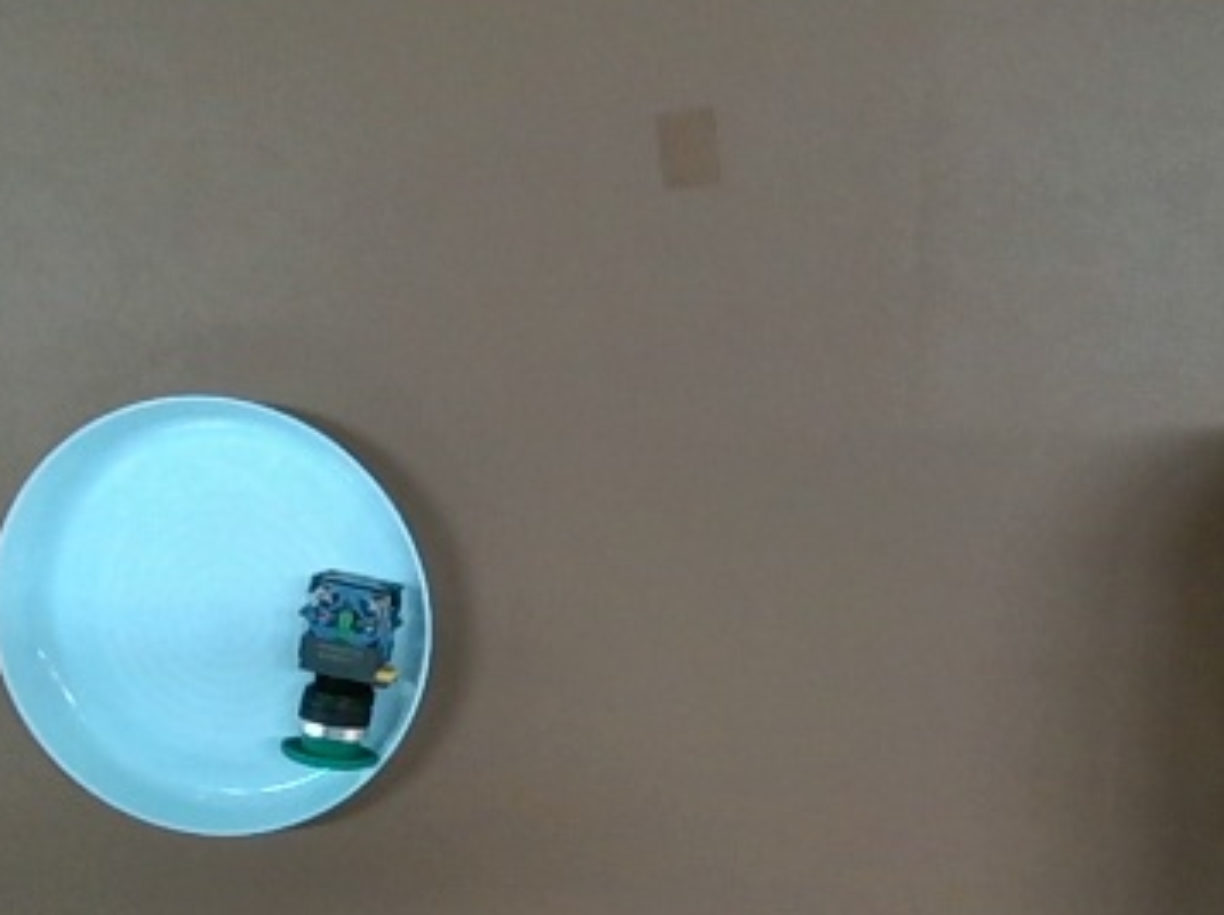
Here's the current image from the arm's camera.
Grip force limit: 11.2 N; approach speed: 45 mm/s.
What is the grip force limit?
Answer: The grip force limit is 11.2 N.
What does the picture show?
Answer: It shows a green-capped push-button switch lying in a light blue plate on a brownish surface.
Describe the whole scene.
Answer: A round, light blue plate sits at the lower left of a plain brownish surface, holding a push-button switch with a green cap and a blue and black body. A small tan rectangular patch is on the surface near the top, and a dark shadow falls along the right edge.
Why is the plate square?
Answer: The plate isn't square; it is round.
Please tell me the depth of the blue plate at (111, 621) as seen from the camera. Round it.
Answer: 0.56 m
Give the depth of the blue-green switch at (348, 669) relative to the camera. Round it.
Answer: 0.54 m
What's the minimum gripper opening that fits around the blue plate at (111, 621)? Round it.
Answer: 0.19 m
